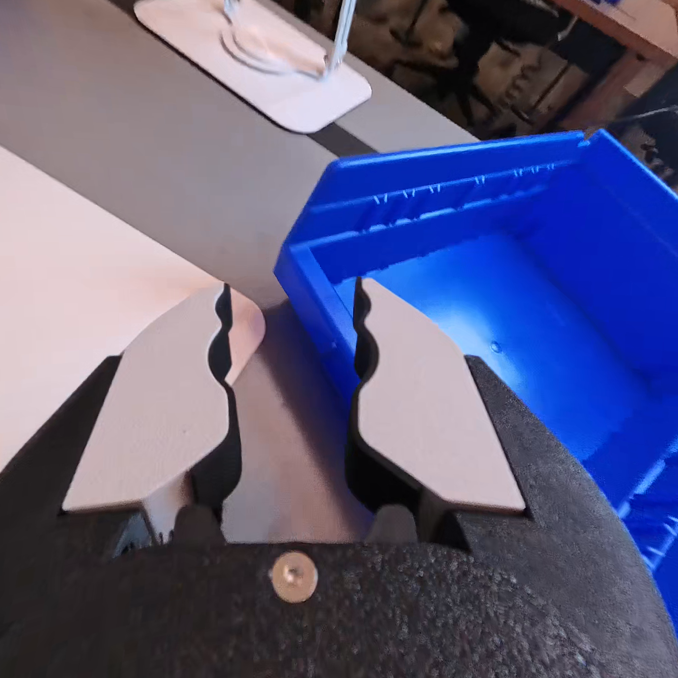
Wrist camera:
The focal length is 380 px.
i need the depth for the empty blue bin @ 627,227
33.7 centimetres
i need the depth for the surface at 464,188
27.3 centimetres
i need the depth for the surface at 517,568
6.0 centimetres
i need the depth for the surface at 590,344
35.7 centimetres
i need the depth for the surface at 371,489
7.7 centimetres
